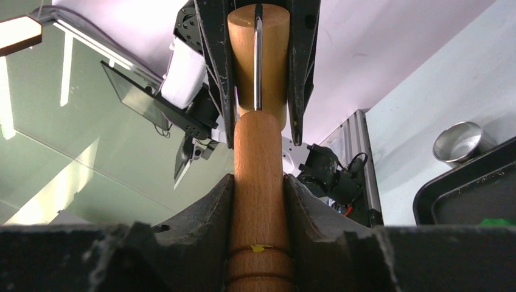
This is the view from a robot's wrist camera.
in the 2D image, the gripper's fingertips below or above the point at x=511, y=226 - Above
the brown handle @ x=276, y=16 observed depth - 16.4 centimetres
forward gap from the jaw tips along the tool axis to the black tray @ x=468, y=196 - 9.3 centimetres
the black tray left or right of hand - Right
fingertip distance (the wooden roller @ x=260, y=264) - 6.1 centimetres
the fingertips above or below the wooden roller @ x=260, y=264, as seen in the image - Above
